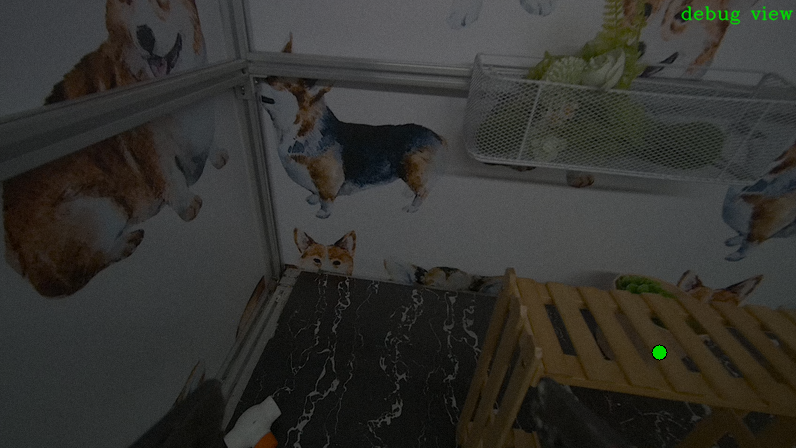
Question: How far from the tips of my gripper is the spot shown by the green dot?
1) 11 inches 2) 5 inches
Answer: 1

